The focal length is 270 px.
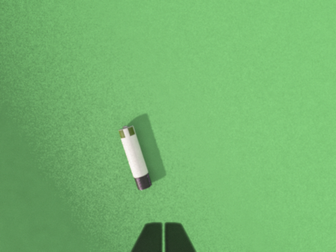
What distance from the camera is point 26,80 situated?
211mm

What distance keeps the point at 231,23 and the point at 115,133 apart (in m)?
0.105

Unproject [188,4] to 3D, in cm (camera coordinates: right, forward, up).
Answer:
(1.2, 16.3, 7.3)

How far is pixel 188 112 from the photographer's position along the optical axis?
177 millimetres

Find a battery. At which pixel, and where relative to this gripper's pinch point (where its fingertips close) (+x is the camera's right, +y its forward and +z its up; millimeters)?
(135, 157), offset (-20, 83, 17)

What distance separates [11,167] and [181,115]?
0.521 ft

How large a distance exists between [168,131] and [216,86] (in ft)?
0.141

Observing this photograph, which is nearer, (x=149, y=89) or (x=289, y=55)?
(x=289, y=55)

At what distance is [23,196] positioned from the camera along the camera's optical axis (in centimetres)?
23.7

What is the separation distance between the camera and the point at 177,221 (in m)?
0.197

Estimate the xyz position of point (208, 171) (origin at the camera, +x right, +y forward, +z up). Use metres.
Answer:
(0.027, 0.182, -0.030)

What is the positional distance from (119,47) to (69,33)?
0.039m

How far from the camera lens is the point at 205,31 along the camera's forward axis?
0.537 feet

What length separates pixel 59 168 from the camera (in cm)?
21.9

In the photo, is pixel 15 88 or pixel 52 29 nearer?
pixel 52 29

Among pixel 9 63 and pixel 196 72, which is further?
pixel 9 63

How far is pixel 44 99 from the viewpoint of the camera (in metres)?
0.209

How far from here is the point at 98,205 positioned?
8.45 inches
